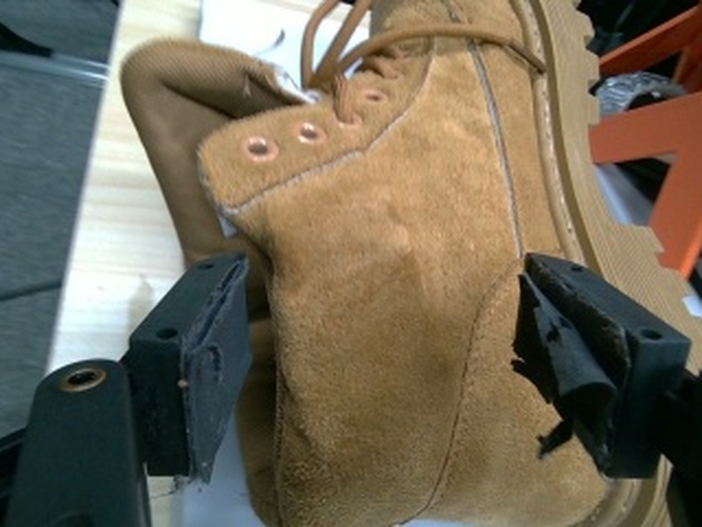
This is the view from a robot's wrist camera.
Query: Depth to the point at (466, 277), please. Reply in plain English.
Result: 0.119m.
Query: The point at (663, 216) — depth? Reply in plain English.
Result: That's 0.280m.
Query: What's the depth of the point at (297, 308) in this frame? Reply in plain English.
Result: 0.097m.
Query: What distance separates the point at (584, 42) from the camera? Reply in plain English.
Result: It's about 0.187m away.
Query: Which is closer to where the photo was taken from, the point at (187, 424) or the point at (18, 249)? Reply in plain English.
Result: The nearer one is the point at (187, 424).
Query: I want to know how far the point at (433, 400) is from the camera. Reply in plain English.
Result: Maybe 0.113m.
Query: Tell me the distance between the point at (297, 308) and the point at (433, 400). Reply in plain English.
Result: It comes to 0.041m.
